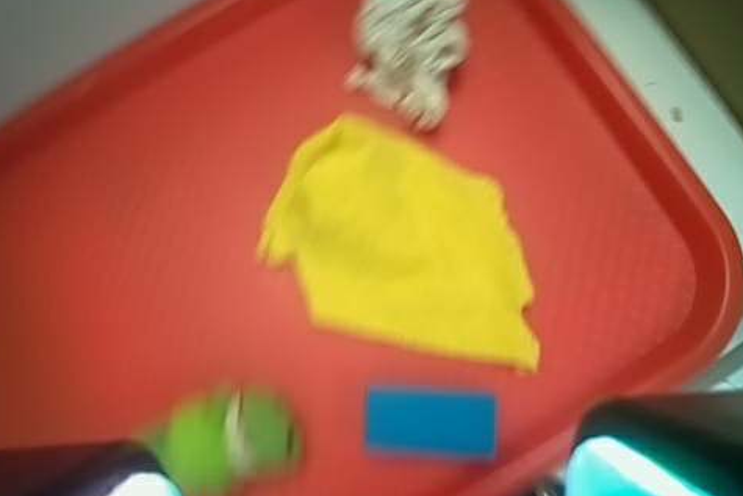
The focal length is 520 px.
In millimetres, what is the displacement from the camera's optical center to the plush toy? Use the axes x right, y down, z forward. (-78, 87, 256)
